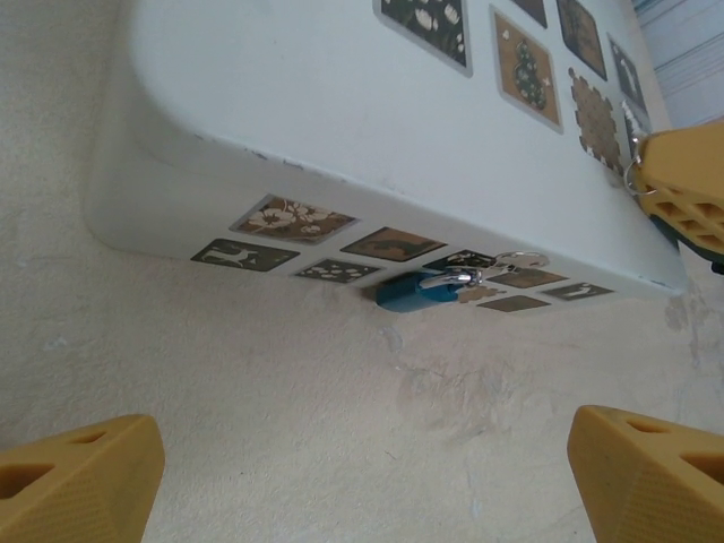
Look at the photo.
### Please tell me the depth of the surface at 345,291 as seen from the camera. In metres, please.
roughly 0.190 m

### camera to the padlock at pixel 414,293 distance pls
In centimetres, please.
roughly 17.3 cm

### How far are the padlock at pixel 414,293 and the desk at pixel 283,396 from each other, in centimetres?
roughly 6.3 cm

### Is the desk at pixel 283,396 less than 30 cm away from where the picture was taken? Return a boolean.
true

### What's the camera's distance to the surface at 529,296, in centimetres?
roughly 21.4 cm

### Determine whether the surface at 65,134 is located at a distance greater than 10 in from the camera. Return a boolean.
false

